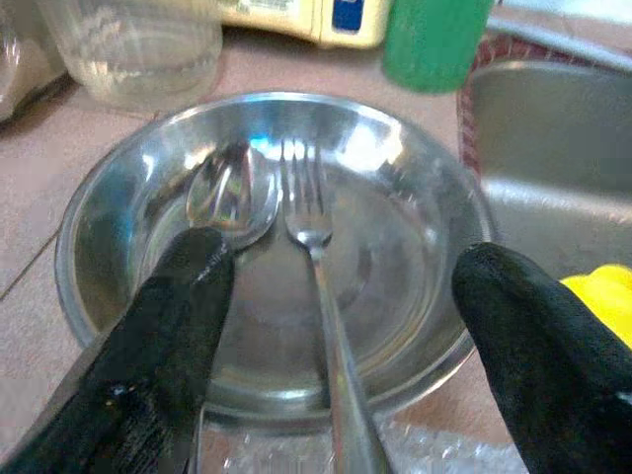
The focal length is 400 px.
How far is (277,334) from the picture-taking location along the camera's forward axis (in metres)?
0.151

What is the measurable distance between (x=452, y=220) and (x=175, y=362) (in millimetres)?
139

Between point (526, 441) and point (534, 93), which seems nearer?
point (526, 441)

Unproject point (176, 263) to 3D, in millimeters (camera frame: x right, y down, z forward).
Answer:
(-29, 6, 83)

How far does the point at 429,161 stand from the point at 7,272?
0.625 ft

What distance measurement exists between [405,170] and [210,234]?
120 millimetres

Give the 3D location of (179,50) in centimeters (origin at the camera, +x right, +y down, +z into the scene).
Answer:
(-7.8, -10.4, 22.6)

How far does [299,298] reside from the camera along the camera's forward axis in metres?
0.162

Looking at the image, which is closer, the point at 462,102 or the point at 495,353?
the point at 495,353

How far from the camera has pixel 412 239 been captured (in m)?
0.179

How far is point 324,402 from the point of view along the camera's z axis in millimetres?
119

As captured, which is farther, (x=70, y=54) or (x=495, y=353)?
(x=70, y=54)

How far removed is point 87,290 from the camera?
13.1 cm

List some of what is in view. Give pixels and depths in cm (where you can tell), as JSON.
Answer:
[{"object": "spoon", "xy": [232, 197]}, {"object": "shallow steel bowl", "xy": [406, 256], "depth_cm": 17.5}, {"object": "fork", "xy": [311, 227], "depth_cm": 17.8}]

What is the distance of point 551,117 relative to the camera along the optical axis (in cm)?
35.1

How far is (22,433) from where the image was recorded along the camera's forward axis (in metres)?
0.129

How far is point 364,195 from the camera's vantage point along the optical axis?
0.193m

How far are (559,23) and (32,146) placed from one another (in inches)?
16.49
